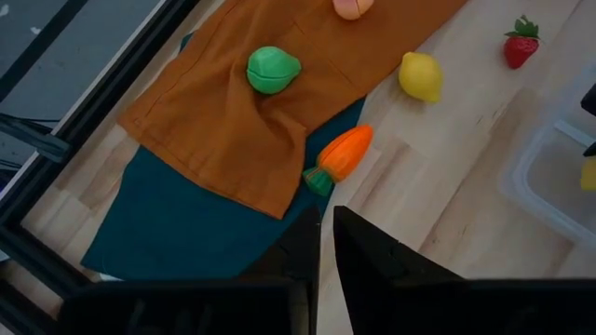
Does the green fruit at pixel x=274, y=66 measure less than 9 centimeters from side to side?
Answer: yes
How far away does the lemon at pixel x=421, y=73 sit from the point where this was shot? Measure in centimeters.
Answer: 32.5 centimeters
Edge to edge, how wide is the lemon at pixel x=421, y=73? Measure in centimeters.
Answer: 4.6 centimeters
